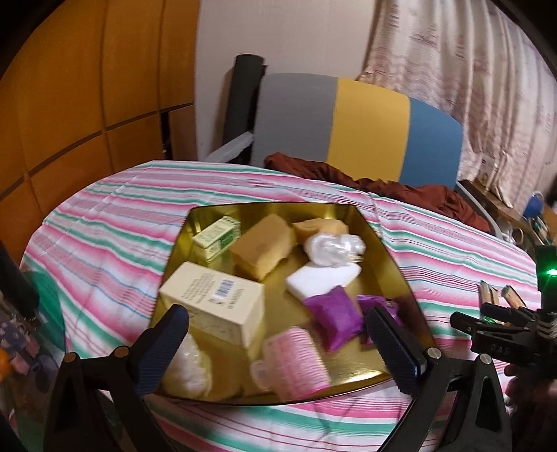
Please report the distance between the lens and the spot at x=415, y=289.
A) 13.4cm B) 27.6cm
B
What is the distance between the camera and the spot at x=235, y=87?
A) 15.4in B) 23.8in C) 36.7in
C
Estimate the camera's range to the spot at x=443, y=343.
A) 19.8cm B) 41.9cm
A
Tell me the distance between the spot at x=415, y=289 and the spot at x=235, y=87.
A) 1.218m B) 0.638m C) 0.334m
A
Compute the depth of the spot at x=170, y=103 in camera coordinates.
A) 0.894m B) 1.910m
A
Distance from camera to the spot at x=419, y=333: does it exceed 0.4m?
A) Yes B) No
B
